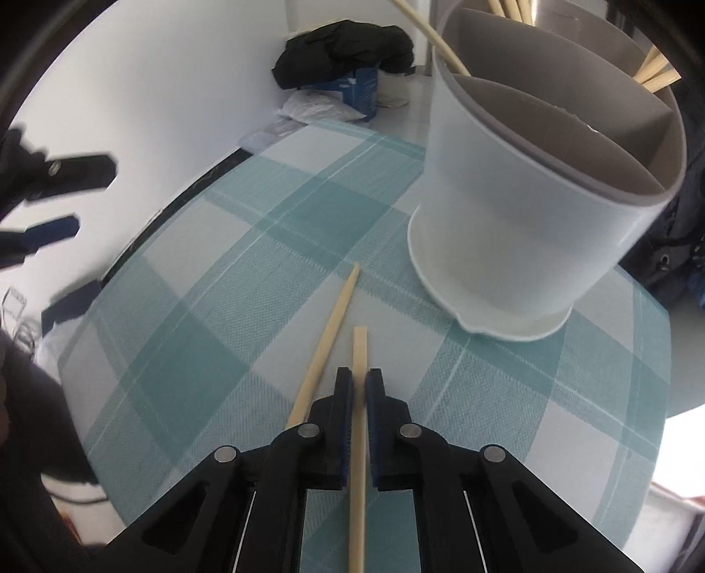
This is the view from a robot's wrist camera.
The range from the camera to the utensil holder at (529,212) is 7 centimeters.
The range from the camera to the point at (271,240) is 17 centimeters.
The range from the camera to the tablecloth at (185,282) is 15 centimeters.
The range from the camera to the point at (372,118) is 105 centimeters.
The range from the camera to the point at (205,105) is 61 centimeters.
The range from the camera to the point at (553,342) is 13 centimeters.
